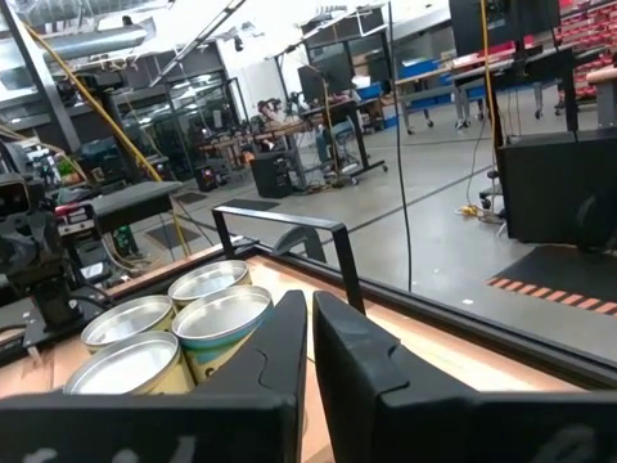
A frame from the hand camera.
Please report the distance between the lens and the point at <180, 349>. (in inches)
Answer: Roughly 9.9 inches from the viewpoint.
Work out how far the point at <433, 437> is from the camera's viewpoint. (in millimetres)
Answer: The camera is 44 millimetres from the point at <433, 437>.
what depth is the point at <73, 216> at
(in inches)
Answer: I'd say 21.5 inches.
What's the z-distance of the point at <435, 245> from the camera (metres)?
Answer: It's about 2.769 metres away.
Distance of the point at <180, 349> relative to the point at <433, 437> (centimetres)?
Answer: approx 23.3 centimetres
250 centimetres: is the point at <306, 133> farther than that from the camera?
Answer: Yes
